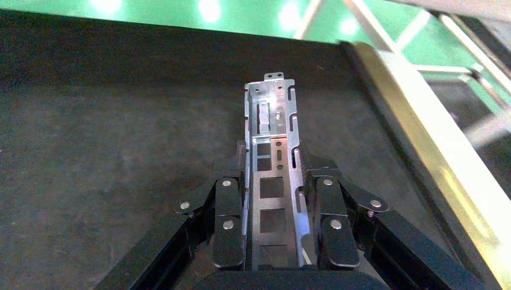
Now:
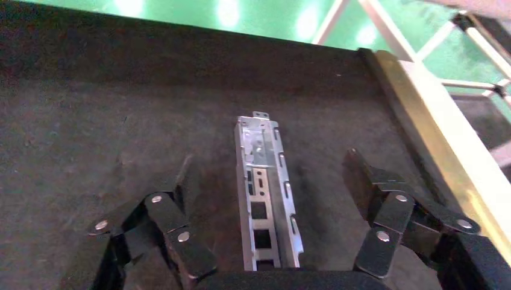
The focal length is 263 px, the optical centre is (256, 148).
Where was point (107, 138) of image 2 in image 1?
[107, 137]
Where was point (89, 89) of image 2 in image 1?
[86, 92]
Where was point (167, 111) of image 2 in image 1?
[162, 109]
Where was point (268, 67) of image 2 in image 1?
[254, 63]
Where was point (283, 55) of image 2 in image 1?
[267, 51]
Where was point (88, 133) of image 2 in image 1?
[89, 133]
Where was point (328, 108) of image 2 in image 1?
[312, 99]
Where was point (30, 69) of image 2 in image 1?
[27, 75]
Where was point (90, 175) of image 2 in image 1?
[94, 172]
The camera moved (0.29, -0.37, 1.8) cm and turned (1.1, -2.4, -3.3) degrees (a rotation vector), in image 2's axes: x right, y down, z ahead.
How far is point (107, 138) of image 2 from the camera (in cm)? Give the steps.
Same point in image 1: (107, 137)
Lens distortion: small
Without the rotation = (107, 137) rotated by (-1.1, 2.4, 3.3) degrees = (122, 134)
Disparity in x = 122 - 107 = 15 px
Pixels from centre = 122 - 256 = -134 px
Depth = (focal length × move right - pixels from centre × move ahead) / disparity = (263 × 0.29 - (-134) × 1.8) / 15 = (76.27 - (-241.2)) / 15 = 317.47 / 15 = 21.2 cm
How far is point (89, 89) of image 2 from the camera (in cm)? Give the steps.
Same point in image 1: (86, 92)
Lens distortion: small
Without the rotation = (86, 92) rotated by (-1.1, 2.4, 3.3) degrees = (105, 90)
Disparity in x = 105 - 89 = 16 px
Pixels from centre = 105 - 256 = -151 px
Depth = (focal length × move right - pixels from centre × move ahead) / disparity = (263 × 0.29 - (-151) × 1.8) / 16 = (76.27 - (-271.8)) / 16 = 348.07 / 16 = 21.8 cm
